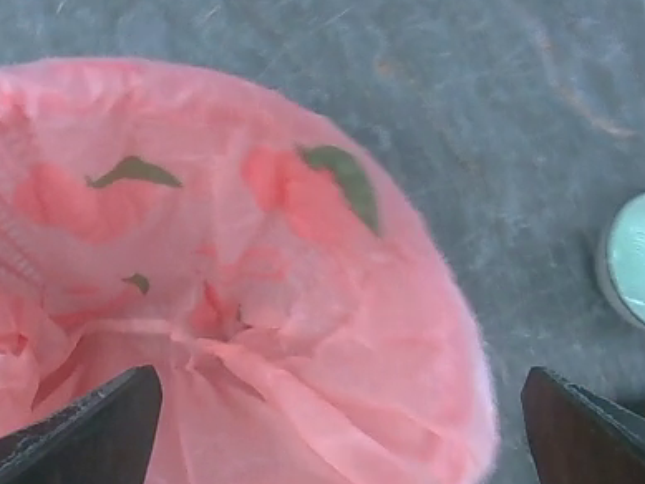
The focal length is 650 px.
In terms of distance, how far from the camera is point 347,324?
0.932ft

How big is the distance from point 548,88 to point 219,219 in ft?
1.173

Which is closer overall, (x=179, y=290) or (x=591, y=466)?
(x=591, y=466)

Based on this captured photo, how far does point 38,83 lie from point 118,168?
0.154ft

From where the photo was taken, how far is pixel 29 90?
0.236 m

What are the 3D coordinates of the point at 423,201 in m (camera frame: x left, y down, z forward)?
(-0.079, -0.031, 0.504)

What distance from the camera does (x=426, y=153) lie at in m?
0.513

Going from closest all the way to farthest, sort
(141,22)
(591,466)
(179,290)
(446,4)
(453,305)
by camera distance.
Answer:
(591,466)
(453,305)
(179,290)
(141,22)
(446,4)

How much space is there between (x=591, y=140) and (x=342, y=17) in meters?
0.230

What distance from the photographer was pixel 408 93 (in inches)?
20.56

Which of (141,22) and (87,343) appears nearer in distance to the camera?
(87,343)

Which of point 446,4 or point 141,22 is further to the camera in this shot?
point 446,4

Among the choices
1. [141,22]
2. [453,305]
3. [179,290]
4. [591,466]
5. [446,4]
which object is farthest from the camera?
[446,4]

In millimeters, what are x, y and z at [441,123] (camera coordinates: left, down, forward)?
(-96, -94, 522)

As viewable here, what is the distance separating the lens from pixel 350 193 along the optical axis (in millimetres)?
257

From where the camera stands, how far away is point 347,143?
0.851 feet

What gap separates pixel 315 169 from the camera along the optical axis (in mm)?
258

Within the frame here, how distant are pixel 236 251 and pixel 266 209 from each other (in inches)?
1.77

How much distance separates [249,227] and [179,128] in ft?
0.216

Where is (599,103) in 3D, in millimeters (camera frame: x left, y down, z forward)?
(-237, -118, 554)

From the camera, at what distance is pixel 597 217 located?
52.9 cm

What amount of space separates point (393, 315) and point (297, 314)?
0.228 feet

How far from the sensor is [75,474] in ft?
0.340
